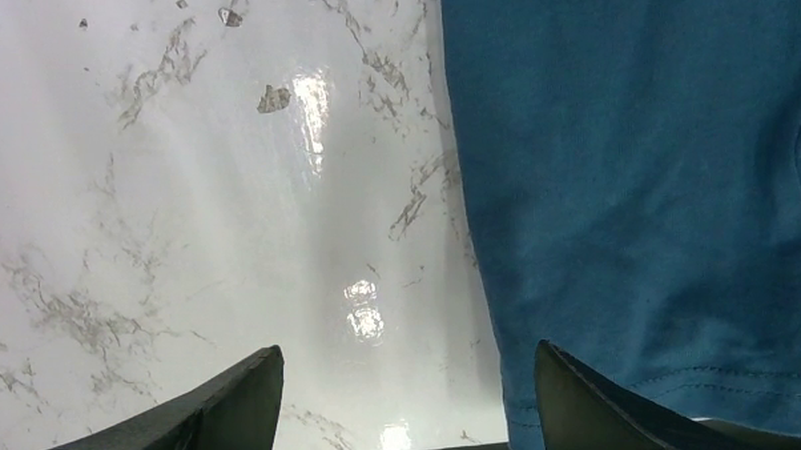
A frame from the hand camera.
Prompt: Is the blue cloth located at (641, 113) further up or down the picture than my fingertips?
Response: up

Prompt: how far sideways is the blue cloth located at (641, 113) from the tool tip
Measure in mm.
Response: right 70 mm

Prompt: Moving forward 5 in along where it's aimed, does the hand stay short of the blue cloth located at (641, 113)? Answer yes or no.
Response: no

